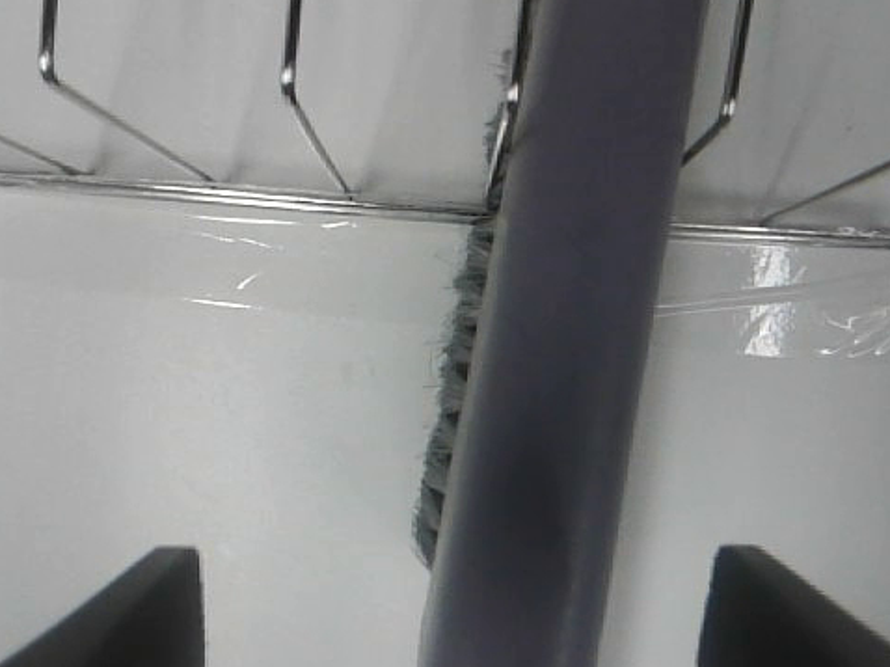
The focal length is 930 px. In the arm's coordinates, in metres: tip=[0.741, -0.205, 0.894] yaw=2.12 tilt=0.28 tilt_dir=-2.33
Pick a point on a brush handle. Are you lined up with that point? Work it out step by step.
Brush handle: pixel (611, 32)
Spot straight below the gripper: (478, 431)
Offset right in the picture ≈ 0.025 m
Offset up in the picture ≈ 0.087 m
Picture right, in the arm's axes = (cos(yaw), sin(yaw)) = (cos(2.12), sin(2.12)) = (-0.522, 0.853)
Picture up, in the arm's axes = (-sin(yaw), cos(yaw)) = (-0.853, -0.522)
Move = offset right * picture right + offset up * picture up = 0.025 * (-0.522, 0.853) + 0.087 * (-0.853, -0.522) = (-0.087, -0.024) m
New position = tip + move = (0.741, -0.205) + (-0.087, -0.024) = (0.654, -0.229) m
Length of the move = sqrt((-0.087)^2 + (-0.024)^2) = 0.090 m
Lined up (within 0.02 m)? 0.090 >= 0.02, so no
